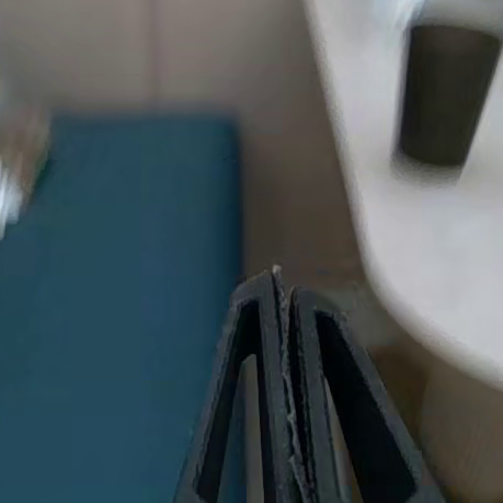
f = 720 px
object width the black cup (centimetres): 6
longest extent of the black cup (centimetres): 10
